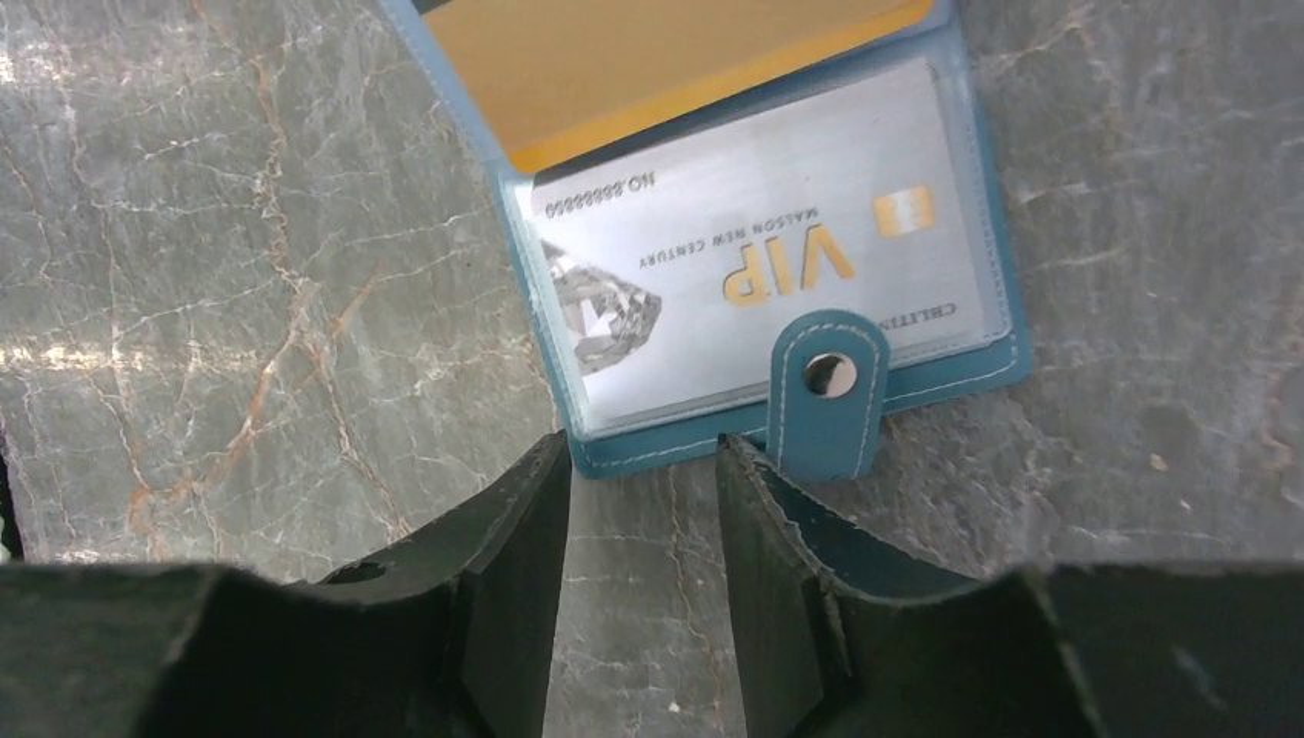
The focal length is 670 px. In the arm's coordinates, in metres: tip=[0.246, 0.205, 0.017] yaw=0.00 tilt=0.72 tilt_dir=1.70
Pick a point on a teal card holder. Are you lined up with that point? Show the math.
Teal card holder: at (812, 429)
Spot straight below the gripper: (642, 444)
Error right in the picture ~ 0.037 m
Error up in the picture ~ 0.006 m
Picture right, in the arm's axes = (cos(yaw), sin(yaw)) = (cos(0.00), sin(0.00)) = (1.000, 0.000)
Picture up, in the arm's axes = (-sin(yaw), cos(yaw)) = (0.000, 1.000)
Move = error right * picture right + error up * picture up = 0.037 * (1.000, 0.000) + 0.006 * (0.000, 1.000) = (0.037, 0.006) m
Target = tip + move = (0.246, 0.205) + (0.037, 0.006) = (0.283, 0.211) m
Distance to move = sqrt(0.037**2 + 0.006**2) = 0.037 m
Lined up (within 0.02 m)? 0.037 >= 0.02, so no
